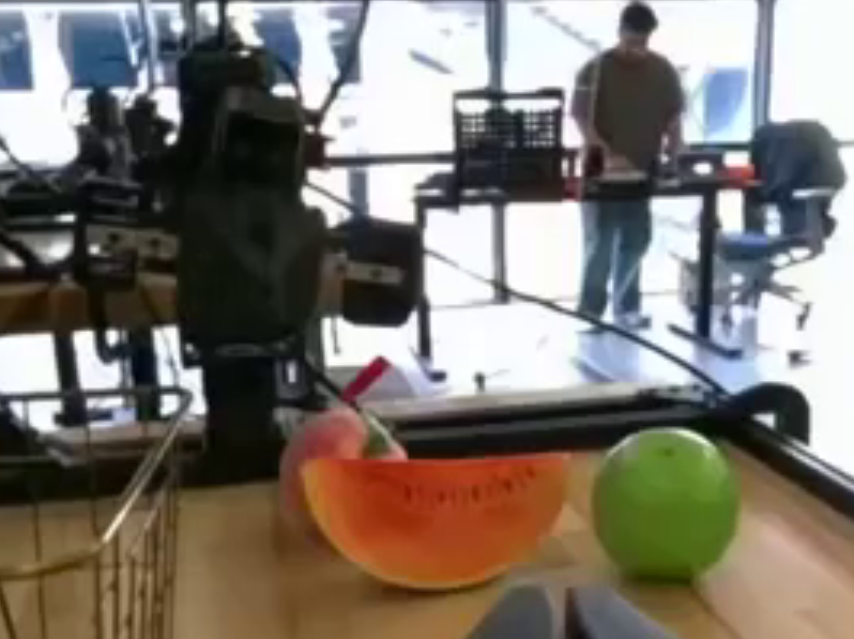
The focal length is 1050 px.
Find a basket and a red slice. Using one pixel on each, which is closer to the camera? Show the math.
Basket: pixel (508, 120), depth ≈ 428.0 cm
Red slice: pixel (431, 521), depth ≈ 55.2 cm
Depths: 55.2 < 428.0
Closer to the camera: red slice
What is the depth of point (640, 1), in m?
4.639
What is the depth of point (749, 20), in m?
4.724
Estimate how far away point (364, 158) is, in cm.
443.3
